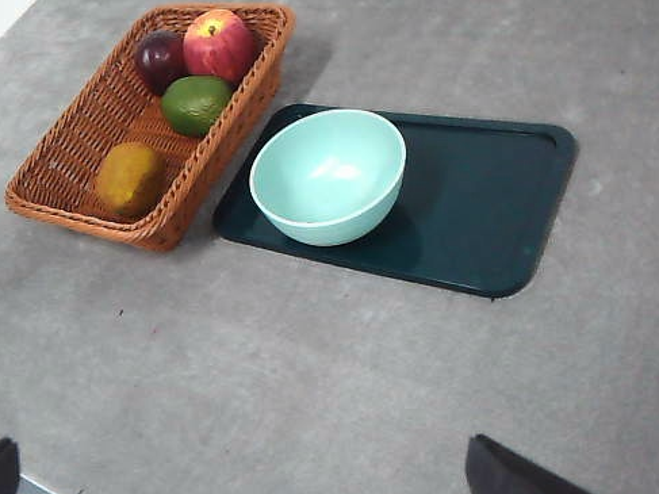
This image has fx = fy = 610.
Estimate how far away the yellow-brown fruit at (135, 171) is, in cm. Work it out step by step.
Physical span ≈ 7.0 cm
Edges: (109, 212), (151, 147)
Apparent span = √((151 − 109)² + (212 − 147)²) = 77 px
Distance = focal length × physical span ÷ apparent span = 610 × 7.0 ÷ 77 = 55.5 cm
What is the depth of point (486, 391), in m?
0.40
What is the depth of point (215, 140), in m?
0.53
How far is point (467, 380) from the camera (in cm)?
40.4
